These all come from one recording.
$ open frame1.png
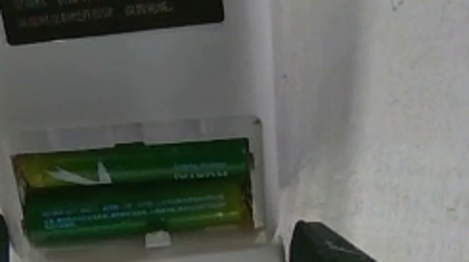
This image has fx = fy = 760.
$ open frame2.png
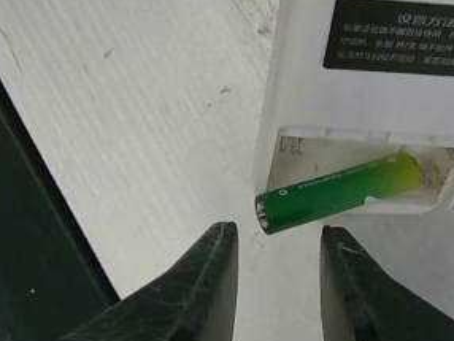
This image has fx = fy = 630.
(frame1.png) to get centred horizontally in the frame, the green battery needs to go right.
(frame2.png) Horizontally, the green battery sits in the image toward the right.
